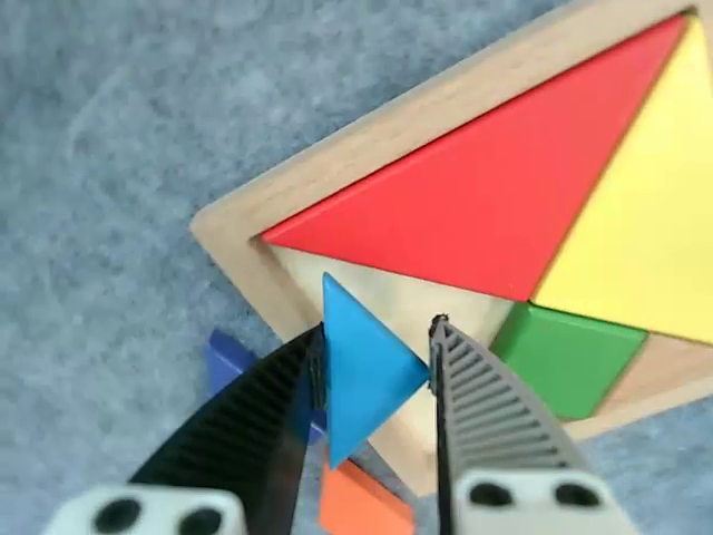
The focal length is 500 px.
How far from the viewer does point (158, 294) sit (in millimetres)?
138

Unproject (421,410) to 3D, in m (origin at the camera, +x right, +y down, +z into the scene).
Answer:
(0.021, 0.045, 0.160)

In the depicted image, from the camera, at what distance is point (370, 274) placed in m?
0.132

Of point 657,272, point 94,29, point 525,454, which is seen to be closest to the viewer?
point 525,454

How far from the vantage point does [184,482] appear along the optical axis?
0.263 ft

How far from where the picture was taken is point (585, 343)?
135 millimetres

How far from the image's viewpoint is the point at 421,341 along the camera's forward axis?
0.144m

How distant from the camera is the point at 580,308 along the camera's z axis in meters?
0.129

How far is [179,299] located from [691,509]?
8.07 inches

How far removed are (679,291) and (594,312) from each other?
0.021 meters

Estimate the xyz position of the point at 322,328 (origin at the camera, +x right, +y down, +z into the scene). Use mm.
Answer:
(-8, 15, 124)

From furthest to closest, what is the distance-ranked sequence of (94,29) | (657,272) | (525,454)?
(657,272) → (94,29) → (525,454)

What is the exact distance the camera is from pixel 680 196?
0.114 m

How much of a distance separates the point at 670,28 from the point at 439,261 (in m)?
0.065

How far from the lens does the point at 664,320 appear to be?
132 millimetres

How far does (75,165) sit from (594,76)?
0.379 feet

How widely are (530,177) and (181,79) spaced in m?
0.079

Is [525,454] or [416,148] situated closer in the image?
[525,454]

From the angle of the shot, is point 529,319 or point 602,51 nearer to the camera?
point 602,51

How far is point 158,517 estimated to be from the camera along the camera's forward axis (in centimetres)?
7.0

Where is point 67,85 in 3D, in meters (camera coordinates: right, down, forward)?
(-0.062, -0.040, 0.109)

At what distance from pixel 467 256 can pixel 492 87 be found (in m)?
0.039
